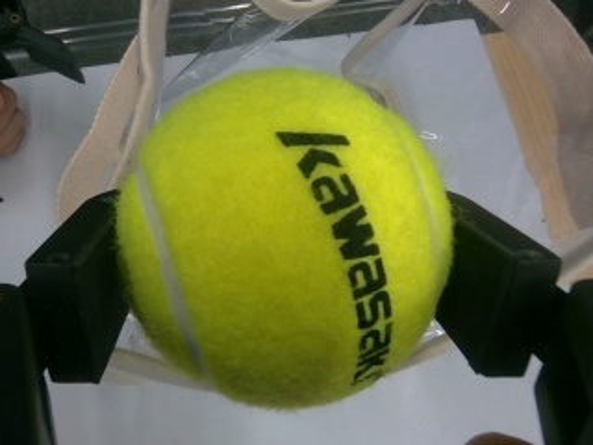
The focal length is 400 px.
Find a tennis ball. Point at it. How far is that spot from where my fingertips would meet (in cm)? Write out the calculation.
Where the fingertips would meet: pixel (275, 245), depth ≈ 11.2 cm
Tennis ball: pixel (284, 217), depth ≈ 6.0 cm
Forward = object depth - fingertip depth = 6.0 - 11.2 = -5.2 cm
Right of the fingertips ≈ -0.3 cm
Down from the fingertips ≈ -0.7 cm
Total distance = √(forward² + right² + down²) = √((-5.2)² + (-0.3)² + (-0.7)²) = 5.3 cm
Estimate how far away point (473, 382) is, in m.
0.299
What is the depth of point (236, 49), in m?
0.355
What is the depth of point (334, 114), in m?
0.070
